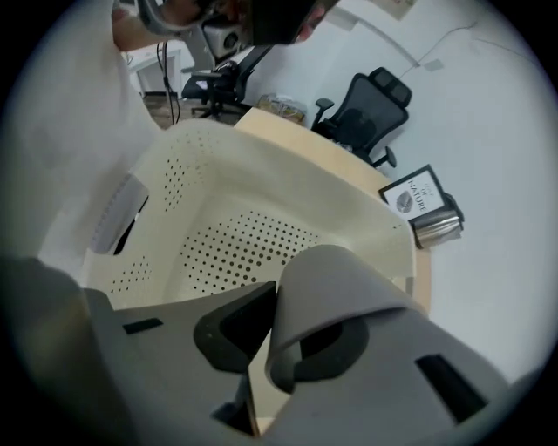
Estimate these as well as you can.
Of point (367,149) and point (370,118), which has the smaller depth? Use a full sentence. Between point (367,149) and point (370,118), the one more in the foreground is point (370,118).
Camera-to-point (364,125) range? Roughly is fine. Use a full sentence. Point (364,125) appears at a camera distance of 33 inches.
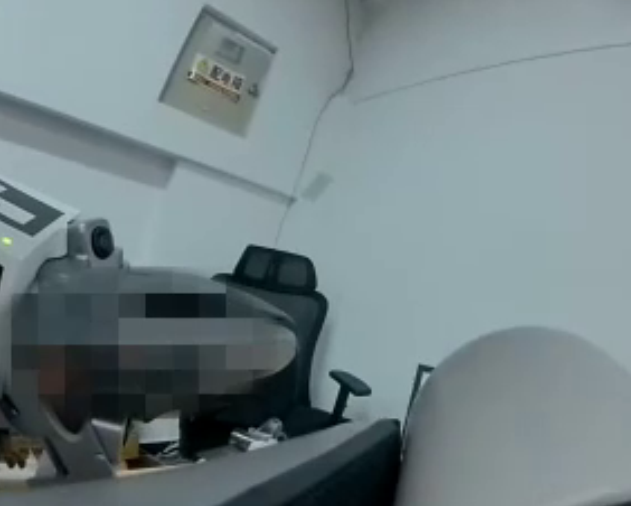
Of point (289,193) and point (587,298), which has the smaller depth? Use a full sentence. Between point (289,193) and point (587,298), the one more in the foreground is point (587,298).
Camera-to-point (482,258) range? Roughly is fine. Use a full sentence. Point (482,258) appears at a camera distance of 44 inches.
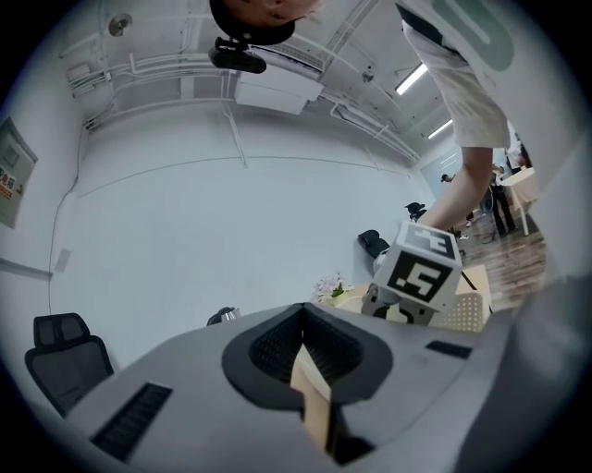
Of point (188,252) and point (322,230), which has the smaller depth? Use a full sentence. Between point (188,252) and point (322,230), the one more in the foreground is point (188,252).
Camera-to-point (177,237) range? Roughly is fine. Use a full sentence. Point (177,237) appears at a camera distance of 30 inches.
